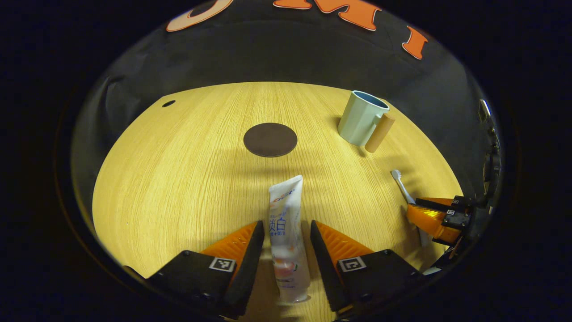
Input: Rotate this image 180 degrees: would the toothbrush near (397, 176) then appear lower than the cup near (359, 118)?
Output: No.
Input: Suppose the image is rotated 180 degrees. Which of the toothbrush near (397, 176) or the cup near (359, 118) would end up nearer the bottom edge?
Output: The cup.
